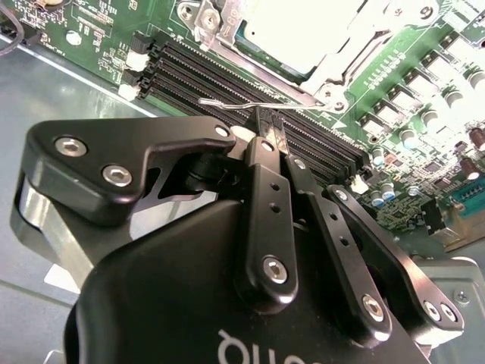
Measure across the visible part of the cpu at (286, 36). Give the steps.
Physical span ≈ 4.7 cm
Edge pixels: (245, 36), (346, 36)
Span in pixels = 346 − 245 = 101 px
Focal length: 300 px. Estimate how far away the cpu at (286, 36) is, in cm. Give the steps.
Distance from the camera = focal length × physical span ÷ span in pixels = 300 × 4.7 ÷ 101 = 14.0 cm
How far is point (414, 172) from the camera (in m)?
0.195
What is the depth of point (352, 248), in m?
0.093
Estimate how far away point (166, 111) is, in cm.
19.2
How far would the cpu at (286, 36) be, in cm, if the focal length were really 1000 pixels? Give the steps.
Distance from the camera = focal length × physical span ÷ span in pixels = 1000 × 4.7 ÷ 101 = 46.5 cm
